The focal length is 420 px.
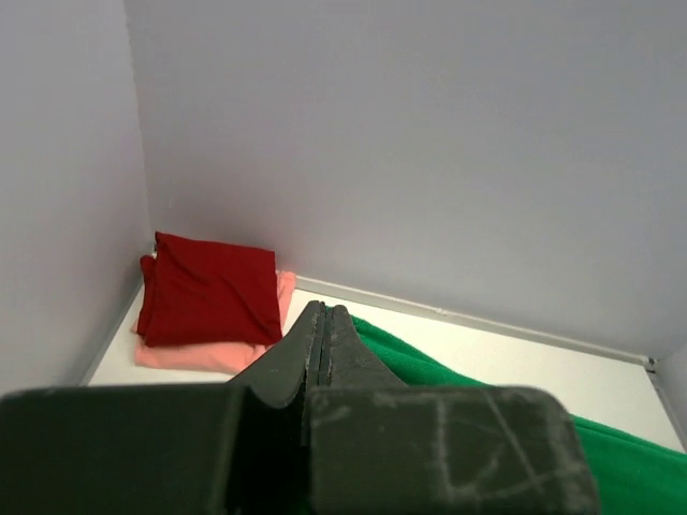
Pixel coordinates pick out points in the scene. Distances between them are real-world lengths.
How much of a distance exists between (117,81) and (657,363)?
122.7 centimetres

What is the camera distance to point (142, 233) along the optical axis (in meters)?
0.783

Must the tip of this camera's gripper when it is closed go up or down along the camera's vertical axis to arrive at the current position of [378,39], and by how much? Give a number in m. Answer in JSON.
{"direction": "up", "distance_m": 0.308}

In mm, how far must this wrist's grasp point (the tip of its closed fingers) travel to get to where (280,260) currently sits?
719

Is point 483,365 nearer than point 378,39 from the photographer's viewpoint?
No

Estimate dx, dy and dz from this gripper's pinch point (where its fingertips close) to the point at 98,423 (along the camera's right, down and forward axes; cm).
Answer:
(-1.4, -0.4, -11.7)

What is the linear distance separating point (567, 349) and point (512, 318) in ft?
0.479

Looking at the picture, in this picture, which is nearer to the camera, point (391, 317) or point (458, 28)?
point (458, 28)

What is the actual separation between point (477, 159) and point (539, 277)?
31.0 centimetres

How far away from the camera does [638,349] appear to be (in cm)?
96.0

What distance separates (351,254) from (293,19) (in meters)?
0.422

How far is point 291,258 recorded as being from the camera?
0.849 meters

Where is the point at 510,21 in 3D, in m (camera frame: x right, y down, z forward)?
(0.202, -0.298, 0.512)

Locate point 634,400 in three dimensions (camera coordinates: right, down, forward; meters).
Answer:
(0.610, 0.290, 0.878)

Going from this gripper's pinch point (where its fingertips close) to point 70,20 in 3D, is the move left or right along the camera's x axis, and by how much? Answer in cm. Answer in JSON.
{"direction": "left", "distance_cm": 28.7}

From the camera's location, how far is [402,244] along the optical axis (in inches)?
31.28

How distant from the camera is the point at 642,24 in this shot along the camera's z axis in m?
0.501

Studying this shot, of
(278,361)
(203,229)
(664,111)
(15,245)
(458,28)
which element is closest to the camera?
(278,361)

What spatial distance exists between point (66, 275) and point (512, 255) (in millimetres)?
726

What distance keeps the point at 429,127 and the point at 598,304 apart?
545mm

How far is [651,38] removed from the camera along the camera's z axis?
1.674 feet

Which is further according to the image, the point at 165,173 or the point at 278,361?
the point at 165,173

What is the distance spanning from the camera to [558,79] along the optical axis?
556 millimetres

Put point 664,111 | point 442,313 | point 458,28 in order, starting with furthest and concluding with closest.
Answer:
1. point 442,313
2. point 664,111
3. point 458,28

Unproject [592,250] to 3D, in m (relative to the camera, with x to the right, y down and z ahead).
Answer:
(0.449, -0.024, 0.762)

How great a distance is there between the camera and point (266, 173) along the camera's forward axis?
2.327 feet

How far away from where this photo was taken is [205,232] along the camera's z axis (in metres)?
0.819
